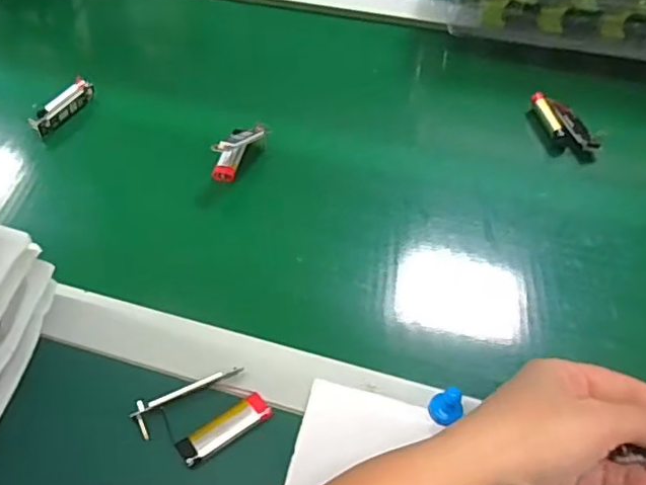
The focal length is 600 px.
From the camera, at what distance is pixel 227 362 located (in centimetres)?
36.7

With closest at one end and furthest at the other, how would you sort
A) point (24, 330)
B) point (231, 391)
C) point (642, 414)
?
point (642, 414), point (24, 330), point (231, 391)

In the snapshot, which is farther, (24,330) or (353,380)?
(353,380)

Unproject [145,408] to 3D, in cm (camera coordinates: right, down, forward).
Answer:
(-10.3, 9.5, 33.1)

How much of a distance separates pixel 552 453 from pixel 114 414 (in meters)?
0.226

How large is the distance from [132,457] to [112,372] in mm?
51

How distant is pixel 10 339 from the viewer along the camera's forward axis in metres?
0.310

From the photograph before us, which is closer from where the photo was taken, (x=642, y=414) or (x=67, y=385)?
(x=642, y=414)

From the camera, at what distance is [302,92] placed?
1.403m

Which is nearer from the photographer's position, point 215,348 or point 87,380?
point 87,380

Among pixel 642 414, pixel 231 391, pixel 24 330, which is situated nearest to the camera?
pixel 642 414

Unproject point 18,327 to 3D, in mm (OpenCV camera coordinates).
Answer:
(-171, 48, 316)

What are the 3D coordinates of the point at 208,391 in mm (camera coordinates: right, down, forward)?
(-70, 89, 350)

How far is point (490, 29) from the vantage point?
0.627m

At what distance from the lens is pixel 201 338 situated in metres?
0.371

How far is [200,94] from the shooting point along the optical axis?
4.656ft

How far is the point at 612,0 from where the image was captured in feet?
1.936

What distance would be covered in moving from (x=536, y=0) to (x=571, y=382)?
1.413 ft

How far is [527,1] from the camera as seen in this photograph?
0.600 metres

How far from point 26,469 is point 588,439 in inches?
10.97

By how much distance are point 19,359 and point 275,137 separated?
1.138m

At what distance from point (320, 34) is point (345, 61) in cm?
7.9

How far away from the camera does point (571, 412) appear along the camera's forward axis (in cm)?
27.8
